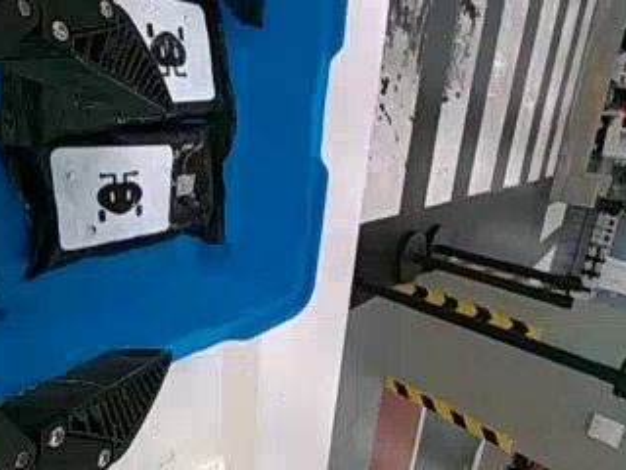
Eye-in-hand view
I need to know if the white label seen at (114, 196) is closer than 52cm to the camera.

yes

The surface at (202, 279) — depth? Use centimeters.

33.3cm

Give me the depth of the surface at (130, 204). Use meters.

0.246m

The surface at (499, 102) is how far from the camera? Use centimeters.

314.1cm

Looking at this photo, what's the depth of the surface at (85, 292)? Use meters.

0.276m

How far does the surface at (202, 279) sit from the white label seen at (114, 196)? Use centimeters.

11.3cm

